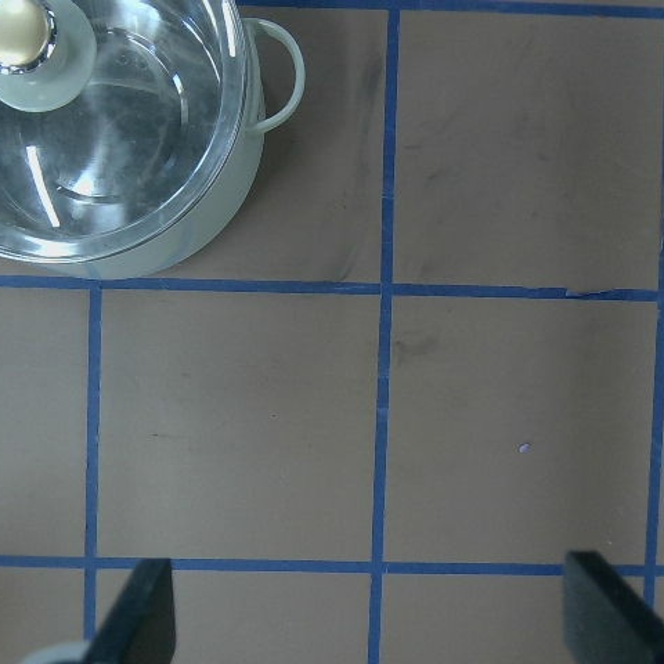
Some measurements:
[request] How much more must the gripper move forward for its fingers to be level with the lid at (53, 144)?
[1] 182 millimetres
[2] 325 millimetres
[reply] 2
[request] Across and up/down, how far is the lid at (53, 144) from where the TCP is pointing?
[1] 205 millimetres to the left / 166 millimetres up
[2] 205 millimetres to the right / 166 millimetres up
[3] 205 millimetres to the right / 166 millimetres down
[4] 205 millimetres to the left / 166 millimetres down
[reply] 1
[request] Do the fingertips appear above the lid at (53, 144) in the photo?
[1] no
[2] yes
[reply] 1
